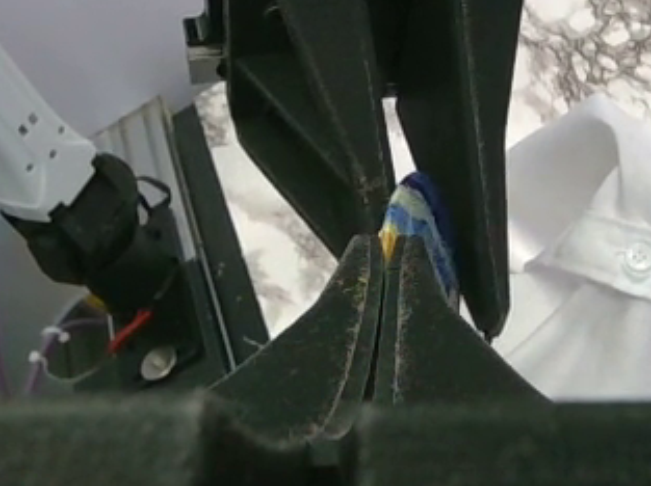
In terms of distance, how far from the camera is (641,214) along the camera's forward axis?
0.317 m

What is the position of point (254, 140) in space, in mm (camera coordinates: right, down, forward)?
(-18, -27, 213)

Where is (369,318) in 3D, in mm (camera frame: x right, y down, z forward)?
(6, 9, 104)

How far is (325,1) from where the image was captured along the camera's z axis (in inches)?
6.27

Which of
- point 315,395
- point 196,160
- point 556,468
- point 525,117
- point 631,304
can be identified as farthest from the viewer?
point 196,160

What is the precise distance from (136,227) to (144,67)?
0.302 metres

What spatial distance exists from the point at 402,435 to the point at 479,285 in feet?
0.482

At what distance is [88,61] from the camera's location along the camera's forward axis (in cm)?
88.8

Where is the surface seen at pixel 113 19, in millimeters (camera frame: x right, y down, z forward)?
(-221, -234, 862)

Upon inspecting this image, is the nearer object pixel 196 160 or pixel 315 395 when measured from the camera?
pixel 315 395

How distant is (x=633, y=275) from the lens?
12.46 inches

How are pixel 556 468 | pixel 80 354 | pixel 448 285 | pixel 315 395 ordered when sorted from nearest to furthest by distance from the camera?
pixel 556 468
pixel 315 395
pixel 448 285
pixel 80 354

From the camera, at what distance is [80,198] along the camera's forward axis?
612 millimetres

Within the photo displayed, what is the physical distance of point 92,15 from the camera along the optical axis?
0.856 m

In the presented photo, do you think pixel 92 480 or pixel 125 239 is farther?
pixel 125 239

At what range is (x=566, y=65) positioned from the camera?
64.9 centimetres

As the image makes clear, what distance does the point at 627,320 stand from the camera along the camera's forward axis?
32.0 centimetres

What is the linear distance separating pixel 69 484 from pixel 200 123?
853 mm

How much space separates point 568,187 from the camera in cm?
39.2

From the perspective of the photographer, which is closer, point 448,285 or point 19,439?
point 19,439

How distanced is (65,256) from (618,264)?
1.419 ft

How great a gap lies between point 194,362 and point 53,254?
5.15 inches
